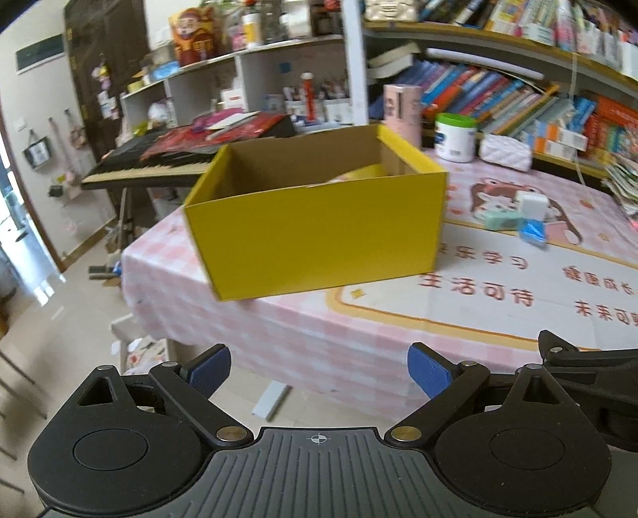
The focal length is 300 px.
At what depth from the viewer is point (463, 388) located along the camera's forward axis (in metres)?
0.078

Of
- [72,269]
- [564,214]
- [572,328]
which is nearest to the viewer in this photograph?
[572,328]

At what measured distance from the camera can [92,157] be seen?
5.934 ft

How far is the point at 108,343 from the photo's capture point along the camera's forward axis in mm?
1221

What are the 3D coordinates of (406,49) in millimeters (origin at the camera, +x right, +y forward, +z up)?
(217, 568, 569)

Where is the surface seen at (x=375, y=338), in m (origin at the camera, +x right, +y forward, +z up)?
(0.049, 0.263, -0.057)

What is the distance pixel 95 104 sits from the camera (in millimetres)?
1455

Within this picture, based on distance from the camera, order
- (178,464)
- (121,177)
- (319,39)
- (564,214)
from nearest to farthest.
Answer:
(178,464) → (564,214) → (319,39) → (121,177)

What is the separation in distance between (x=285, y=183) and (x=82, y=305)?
184.7cm

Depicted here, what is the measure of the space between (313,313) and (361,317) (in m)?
0.046

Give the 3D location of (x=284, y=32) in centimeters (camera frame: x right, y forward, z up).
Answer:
(-11.4, 70.0, 76.0)

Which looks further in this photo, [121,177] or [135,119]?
[135,119]

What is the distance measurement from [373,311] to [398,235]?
0.076 metres

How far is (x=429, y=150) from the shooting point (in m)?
0.639

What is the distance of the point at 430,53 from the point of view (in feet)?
1.779

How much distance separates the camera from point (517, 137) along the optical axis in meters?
0.592

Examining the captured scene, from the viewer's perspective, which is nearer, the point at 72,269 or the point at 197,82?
the point at 197,82

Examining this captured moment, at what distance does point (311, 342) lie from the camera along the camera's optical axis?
31.0 cm

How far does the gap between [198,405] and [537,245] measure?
1.424 feet

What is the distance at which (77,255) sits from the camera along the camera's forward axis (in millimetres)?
1891

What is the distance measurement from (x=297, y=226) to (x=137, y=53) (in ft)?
5.836

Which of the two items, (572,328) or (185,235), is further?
(185,235)

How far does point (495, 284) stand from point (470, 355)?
0.104 meters
